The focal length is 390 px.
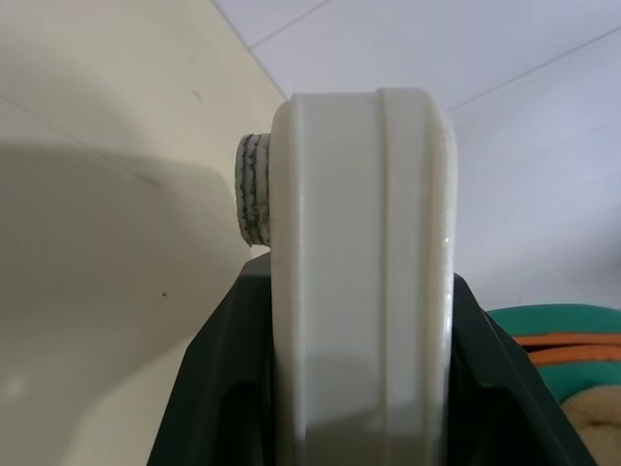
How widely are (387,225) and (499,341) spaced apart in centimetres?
2.6

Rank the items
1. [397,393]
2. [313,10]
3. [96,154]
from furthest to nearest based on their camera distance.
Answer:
[313,10] > [96,154] > [397,393]

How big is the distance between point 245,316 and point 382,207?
29mm

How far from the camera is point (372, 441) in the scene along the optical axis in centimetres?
6.0

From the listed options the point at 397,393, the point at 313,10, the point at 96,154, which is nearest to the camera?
the point at 397,393

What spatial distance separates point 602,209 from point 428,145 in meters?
0.992

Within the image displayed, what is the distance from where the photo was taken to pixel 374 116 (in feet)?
0.204

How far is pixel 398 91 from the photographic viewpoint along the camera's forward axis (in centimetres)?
6.4

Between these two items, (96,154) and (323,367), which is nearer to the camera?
(323,367)

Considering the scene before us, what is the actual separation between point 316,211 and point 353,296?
14 millimetres

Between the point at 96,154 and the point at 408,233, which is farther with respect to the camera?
the point at 96,154

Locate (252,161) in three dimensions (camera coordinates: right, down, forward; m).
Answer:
(-0.010, -0.013, 0.069)

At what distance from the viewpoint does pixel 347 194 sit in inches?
2.40

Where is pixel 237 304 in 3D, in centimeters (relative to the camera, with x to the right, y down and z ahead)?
(-1.3, 1.3, 6.9)

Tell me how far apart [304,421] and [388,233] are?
0.105 ft

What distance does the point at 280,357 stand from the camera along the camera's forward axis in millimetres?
61

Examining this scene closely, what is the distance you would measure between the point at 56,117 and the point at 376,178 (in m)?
0.150

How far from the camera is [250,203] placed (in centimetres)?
7.0

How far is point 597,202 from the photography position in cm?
83.2

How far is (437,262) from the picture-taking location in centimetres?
6.0

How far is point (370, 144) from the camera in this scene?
0.062 metres

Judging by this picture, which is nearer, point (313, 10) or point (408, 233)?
point (408, 233)

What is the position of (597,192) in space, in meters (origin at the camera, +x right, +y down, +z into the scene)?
(0.607, -0.086, 0.821)
